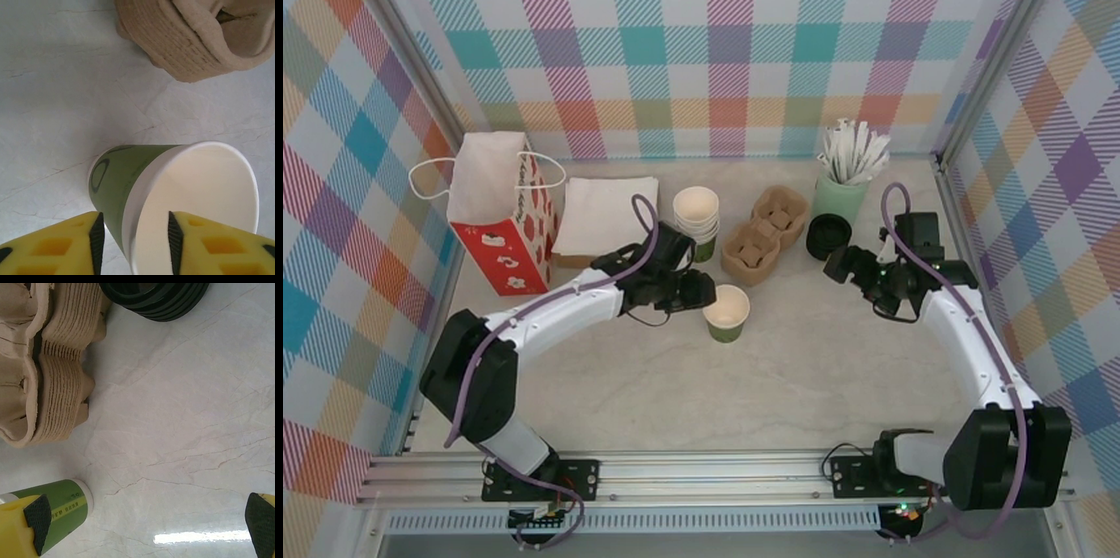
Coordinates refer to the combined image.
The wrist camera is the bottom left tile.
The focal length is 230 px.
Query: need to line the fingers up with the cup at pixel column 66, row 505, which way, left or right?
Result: left
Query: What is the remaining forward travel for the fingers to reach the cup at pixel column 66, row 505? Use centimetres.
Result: about 12.8 centimetres
